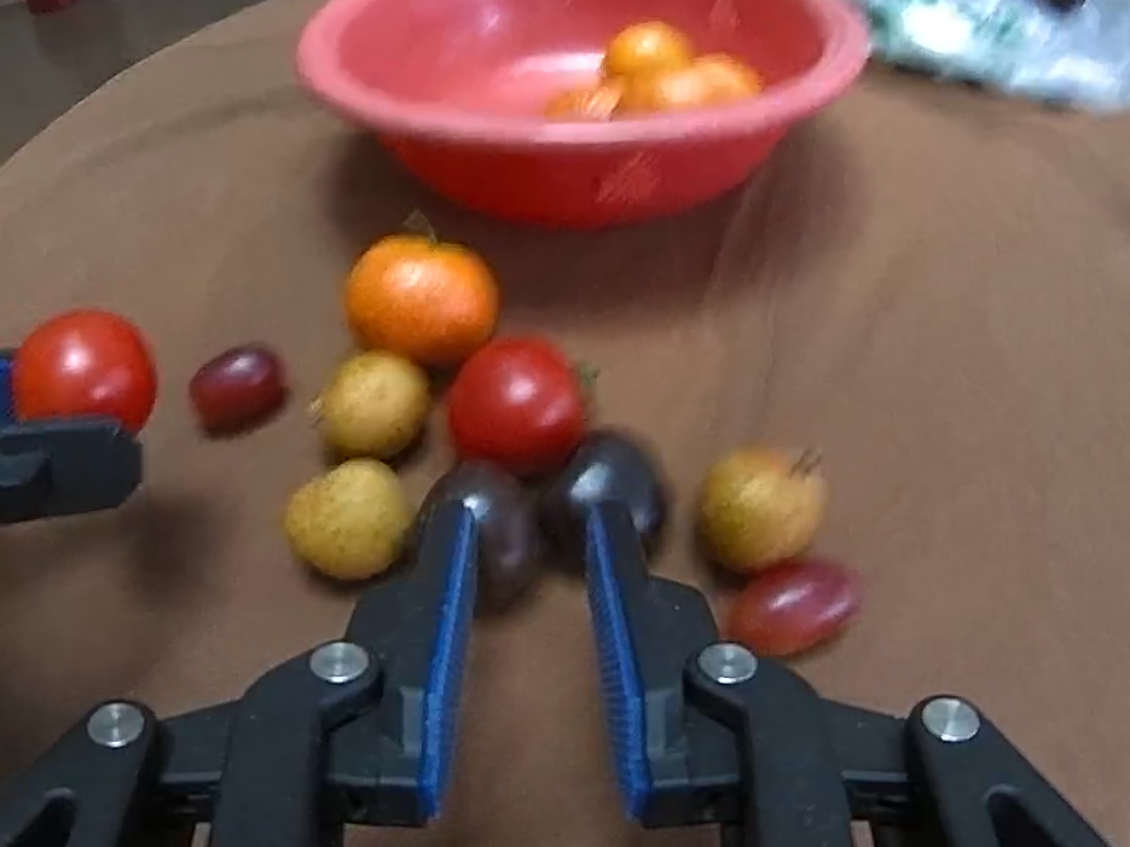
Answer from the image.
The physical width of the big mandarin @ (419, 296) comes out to 4 centimeters.
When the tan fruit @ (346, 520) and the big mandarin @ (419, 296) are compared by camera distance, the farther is the big mandarin.
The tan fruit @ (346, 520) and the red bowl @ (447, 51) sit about 22 centimeters from each other.
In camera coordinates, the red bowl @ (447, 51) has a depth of 30 centimeters.
